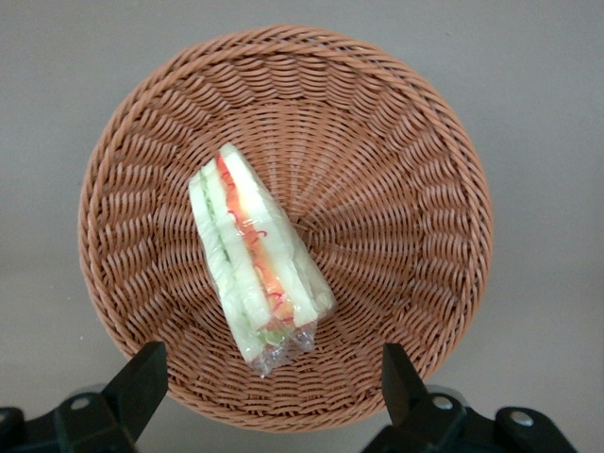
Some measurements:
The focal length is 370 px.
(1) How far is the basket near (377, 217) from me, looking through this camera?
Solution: About 0.293 m
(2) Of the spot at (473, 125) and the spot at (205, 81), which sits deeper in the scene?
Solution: The spot at (473, 125)
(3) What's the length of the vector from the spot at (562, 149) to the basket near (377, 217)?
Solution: About 0.164 m
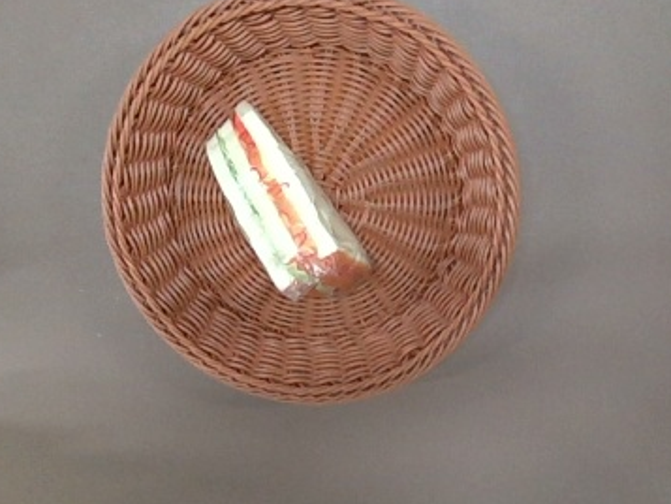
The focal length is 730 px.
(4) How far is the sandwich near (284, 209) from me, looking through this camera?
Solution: About 0.473 m
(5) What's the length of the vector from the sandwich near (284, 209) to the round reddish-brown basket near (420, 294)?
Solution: About 0.147 m
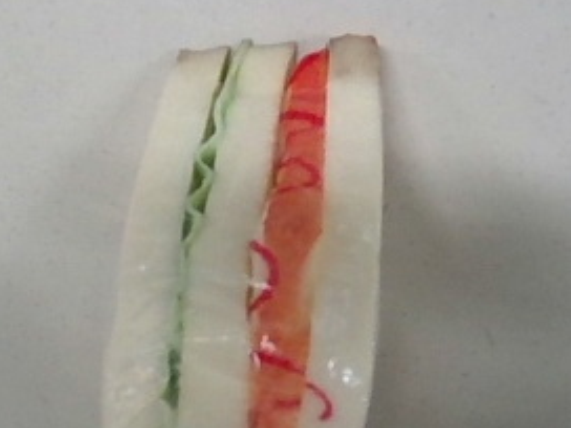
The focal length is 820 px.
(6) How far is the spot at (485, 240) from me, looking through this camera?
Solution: About 0.198 m
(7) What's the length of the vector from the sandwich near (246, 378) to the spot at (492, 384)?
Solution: About 0.098 m
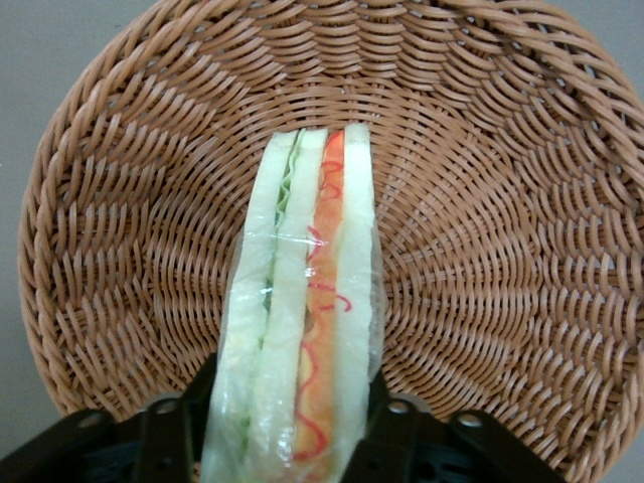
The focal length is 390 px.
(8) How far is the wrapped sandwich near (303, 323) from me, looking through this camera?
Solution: About 0.129 m
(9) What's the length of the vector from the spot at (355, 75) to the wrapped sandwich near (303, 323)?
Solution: About 0.129 m
